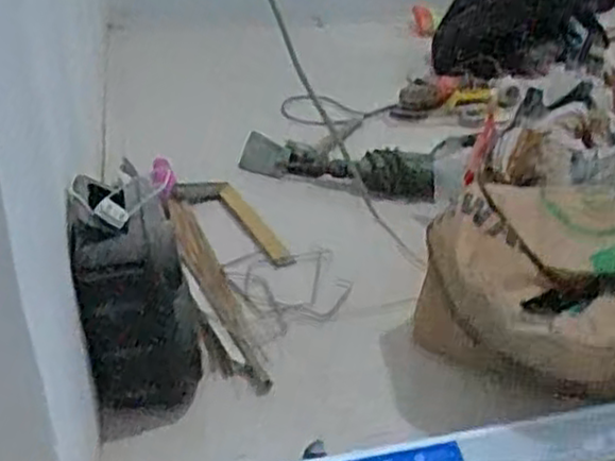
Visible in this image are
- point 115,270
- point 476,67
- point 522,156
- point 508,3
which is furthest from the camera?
point 476,67

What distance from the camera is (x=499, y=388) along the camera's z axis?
112.1 cm

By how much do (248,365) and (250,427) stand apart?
131 mm

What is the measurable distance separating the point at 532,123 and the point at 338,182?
0.41m

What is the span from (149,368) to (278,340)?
0.26 metres

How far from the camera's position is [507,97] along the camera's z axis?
1745mm

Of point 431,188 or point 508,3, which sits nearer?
point 431,188

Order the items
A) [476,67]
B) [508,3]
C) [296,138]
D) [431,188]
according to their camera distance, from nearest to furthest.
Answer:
[431,188]
[296,138]
[508,3]
[476,67]

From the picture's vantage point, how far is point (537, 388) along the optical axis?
109.0cm

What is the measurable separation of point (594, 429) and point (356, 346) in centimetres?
38.7

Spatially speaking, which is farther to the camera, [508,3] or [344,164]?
[508,3]

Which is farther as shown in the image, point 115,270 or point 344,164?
point 344,164

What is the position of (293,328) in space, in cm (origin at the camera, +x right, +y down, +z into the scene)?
(-2.2, 15.5, 126.5)

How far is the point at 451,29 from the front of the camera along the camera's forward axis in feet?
7.05

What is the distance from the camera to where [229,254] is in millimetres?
1462

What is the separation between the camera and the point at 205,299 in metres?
1.30

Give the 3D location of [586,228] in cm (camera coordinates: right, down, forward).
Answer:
(38.2, -0.2, 108.0)

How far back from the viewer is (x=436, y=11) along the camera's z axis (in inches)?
83.76

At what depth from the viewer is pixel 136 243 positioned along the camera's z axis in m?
0.98

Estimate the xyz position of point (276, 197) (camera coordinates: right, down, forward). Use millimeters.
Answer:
(-60, -66, 1570)

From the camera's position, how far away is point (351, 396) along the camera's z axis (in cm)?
121.3

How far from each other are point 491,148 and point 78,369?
0.69 m

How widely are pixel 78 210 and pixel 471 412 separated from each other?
602 millimetres
